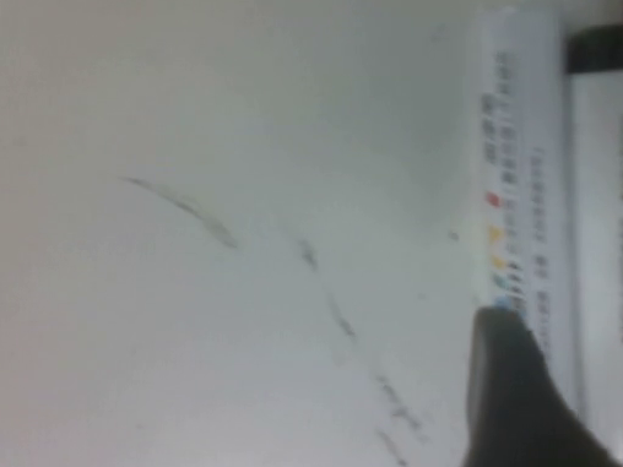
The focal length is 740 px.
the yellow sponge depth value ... Not in this picture.
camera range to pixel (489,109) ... 6 inches.
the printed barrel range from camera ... 6 inches.
